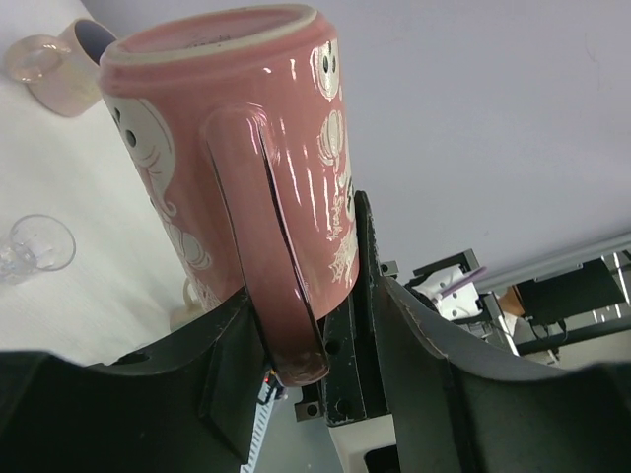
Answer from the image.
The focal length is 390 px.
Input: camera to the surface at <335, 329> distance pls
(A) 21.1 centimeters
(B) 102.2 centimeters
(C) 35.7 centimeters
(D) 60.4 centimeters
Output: (A) 21.1 centimeters
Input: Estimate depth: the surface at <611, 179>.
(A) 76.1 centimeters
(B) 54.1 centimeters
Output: (A) 76.1 centimeters
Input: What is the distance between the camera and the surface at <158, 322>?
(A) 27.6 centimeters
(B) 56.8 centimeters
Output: (B) 56.8 centimeters
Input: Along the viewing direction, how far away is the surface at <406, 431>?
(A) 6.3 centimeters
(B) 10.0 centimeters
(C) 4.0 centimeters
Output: (B) 10.0 centimeters
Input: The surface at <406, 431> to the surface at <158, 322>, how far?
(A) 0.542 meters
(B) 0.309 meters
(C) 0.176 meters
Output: (A) 0.542 meters
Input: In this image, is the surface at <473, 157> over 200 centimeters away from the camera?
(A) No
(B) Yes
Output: (A) No
